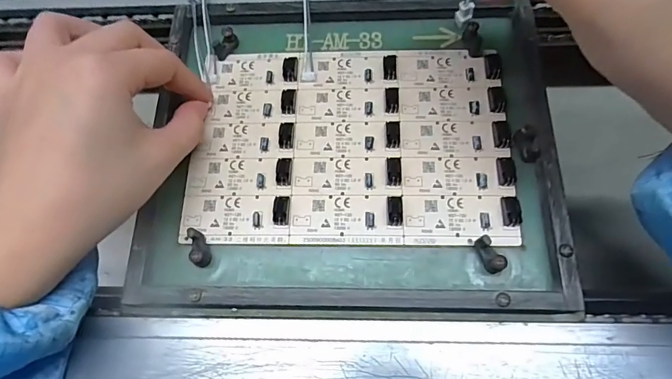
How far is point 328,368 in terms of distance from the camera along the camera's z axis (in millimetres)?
204

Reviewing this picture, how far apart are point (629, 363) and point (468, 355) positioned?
76 mm

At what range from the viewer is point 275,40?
0.921 ft

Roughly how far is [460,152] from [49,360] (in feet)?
0.804

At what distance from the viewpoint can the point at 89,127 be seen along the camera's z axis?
0.591ft

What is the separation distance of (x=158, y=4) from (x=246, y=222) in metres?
0.181

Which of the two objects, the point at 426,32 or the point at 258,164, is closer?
the point at 258,164

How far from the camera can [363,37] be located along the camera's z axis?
0.279 meters

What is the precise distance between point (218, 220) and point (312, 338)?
8.7 centimetres

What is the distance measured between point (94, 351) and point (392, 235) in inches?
6.68

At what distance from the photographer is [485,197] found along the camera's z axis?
0.238 meters

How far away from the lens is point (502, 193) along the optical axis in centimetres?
23.7

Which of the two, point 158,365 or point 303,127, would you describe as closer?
point 158,365

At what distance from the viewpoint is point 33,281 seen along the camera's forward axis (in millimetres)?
176

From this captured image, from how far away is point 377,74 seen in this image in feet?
0.873

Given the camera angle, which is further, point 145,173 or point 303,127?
point 303,127

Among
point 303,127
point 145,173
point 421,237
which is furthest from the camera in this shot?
point 303,127

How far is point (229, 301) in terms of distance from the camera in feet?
0.715

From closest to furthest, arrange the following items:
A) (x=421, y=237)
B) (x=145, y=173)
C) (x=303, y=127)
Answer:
1. (x=145, y=173)
2. (x=421, y=237)
3. (x=303, y=127)

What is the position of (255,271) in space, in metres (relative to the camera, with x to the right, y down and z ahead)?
(-0.045, 0.046, 0.232)

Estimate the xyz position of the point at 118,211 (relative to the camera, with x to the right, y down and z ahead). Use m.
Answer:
(-0.104, 0.010, 0.197)

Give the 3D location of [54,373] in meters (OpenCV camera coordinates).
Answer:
(-0.138, 0.090, 0.202)

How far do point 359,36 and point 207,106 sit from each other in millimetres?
111
